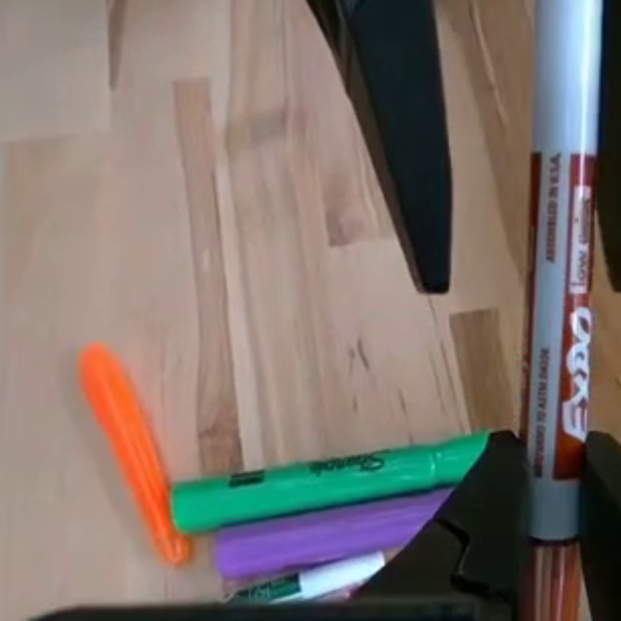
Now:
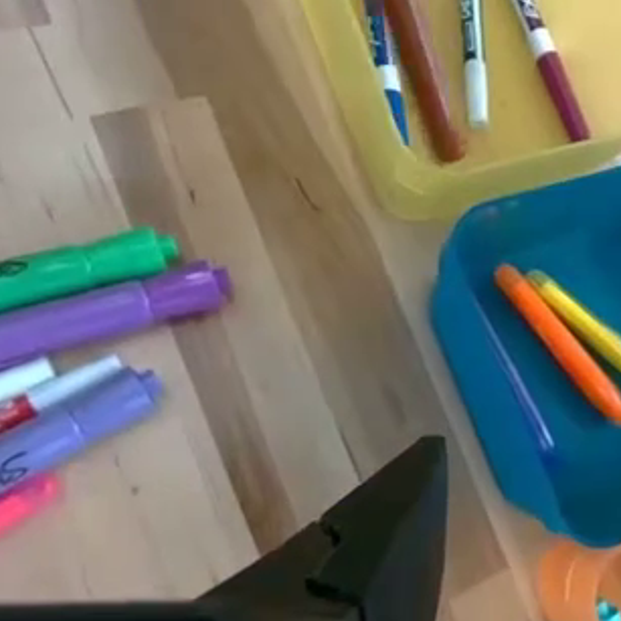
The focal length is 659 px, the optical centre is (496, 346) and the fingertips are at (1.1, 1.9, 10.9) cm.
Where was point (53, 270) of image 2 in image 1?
[404, 468]
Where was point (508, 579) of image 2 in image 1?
out of view
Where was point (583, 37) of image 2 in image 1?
out of view
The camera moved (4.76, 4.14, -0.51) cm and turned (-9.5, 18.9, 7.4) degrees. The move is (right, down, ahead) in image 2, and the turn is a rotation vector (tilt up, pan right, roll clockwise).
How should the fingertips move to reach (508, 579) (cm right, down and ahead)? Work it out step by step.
Same point in image 1: out of view, so can't triangulate
Estimated depth: about 27.6 cm
Right of the camera = (x - centre x) * depth / focal length = (508 - 496) * 27.6 / 659 = 0.5 cm
Down from the camera = (y - centre y) * depth / focal length = (579 - 346) * 27.6 / 659 = 9.8 cm
Offset = (right, down, depth) - fingertips = (0.5, 9.8, 27.6) - (1.1, 1.9, 10.9) = (-0.6, 7.9, 16.7) cm
Would the fingertips close on that exact spot? no
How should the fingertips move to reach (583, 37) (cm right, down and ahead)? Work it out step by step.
Same point in image 1: out of view, so can't triangulate
Estimated depth: about 31.7 cm
Right of the camera = (x - centre x) * depth / focal length = (583 - 496) * 31.7 / 659 = 4.2 cm
Down from the camera = (y - centre y) * depth / focal length = (37 - 346) * 31.7 / 659 = -14.9 cm
Offset = (right, down, depth) - fingertips = (4.2, -14.9, 31.7) - (1.1, 1.9, 10.9) = (3.1, -16.8, 20.8) cm
Would the fingertips close on that exact spot? no
